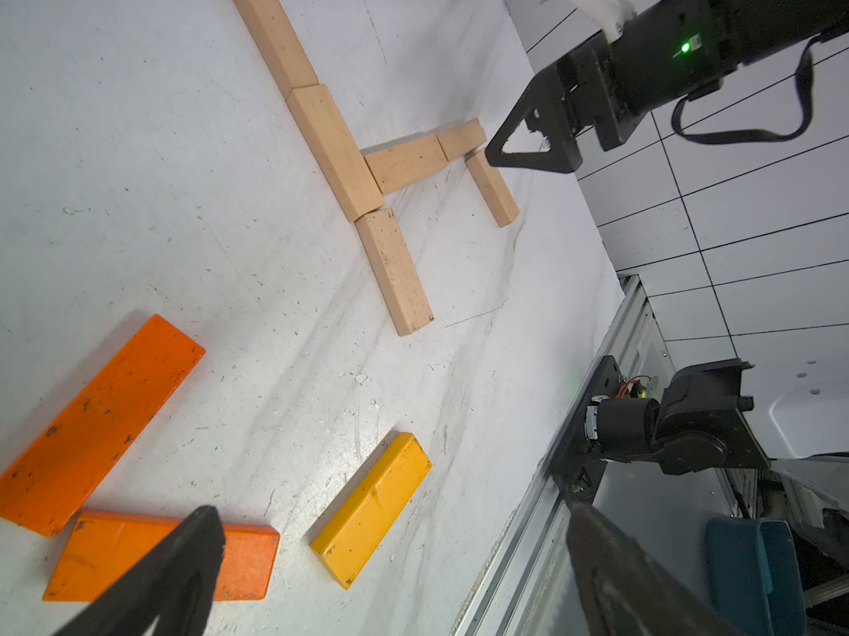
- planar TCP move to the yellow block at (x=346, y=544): 2.4 centimeters left, 11.6 centimeters down
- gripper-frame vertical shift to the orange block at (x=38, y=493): 3.1 centimeters down
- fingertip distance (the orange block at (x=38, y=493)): 14.3 centimeters
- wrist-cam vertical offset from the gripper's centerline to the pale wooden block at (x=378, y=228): 2.5 centimeters up
